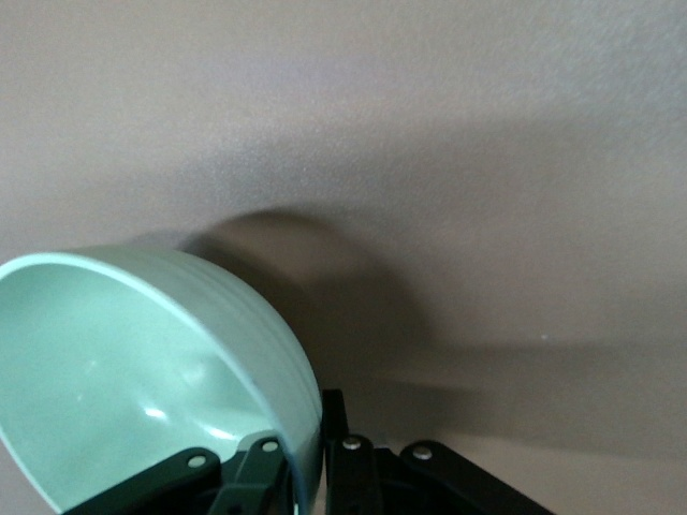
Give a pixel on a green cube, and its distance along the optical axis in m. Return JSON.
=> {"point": null, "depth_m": null}
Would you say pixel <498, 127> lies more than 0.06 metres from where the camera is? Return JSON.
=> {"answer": true}
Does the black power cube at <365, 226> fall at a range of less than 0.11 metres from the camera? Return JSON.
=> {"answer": null}
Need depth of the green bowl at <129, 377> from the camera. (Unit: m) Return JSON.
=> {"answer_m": 0.169}
